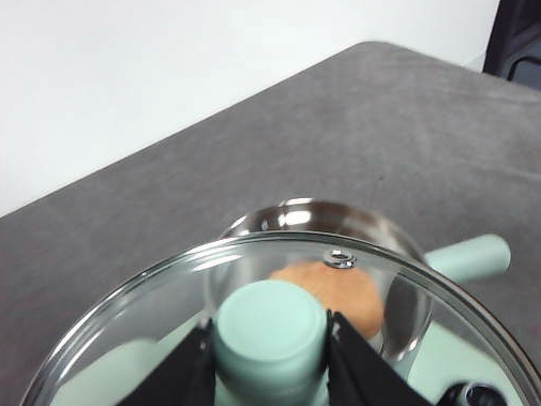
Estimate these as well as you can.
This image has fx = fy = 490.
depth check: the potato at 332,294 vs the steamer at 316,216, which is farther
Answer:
The steamer.
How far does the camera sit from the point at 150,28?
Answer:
63.0cm.
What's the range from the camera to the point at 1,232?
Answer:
57.2cm.
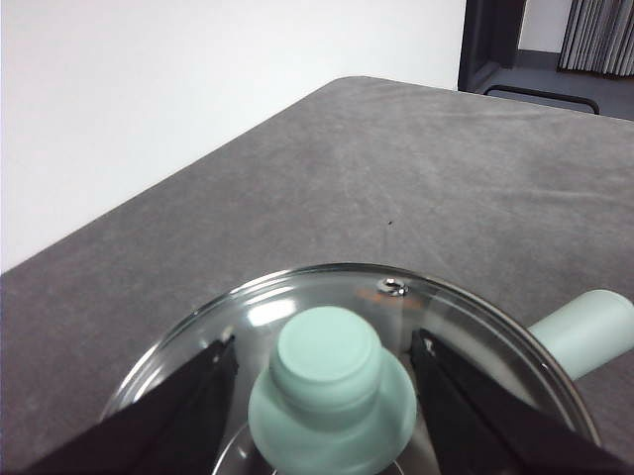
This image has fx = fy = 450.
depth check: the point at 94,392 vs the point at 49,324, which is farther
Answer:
The point at 49,324.
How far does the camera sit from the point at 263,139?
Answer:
64.0cm.
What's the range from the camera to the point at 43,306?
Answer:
40.2cm.
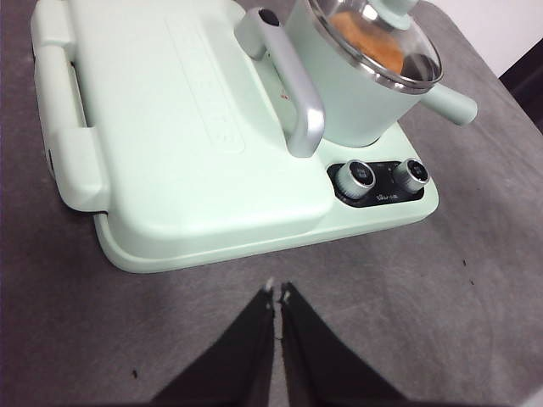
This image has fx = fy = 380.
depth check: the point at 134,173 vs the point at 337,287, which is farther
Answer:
The point at 337,287.
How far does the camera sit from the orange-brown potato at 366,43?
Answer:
36.4cm.
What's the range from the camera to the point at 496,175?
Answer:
64.5cm.
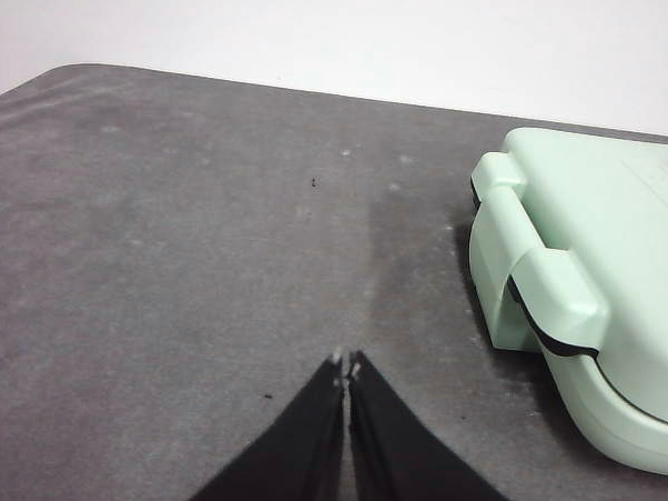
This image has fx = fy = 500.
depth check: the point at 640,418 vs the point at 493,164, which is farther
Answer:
The point at 493,164.
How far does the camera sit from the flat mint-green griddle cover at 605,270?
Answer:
22.7cm.
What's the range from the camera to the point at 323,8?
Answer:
63.4cm.
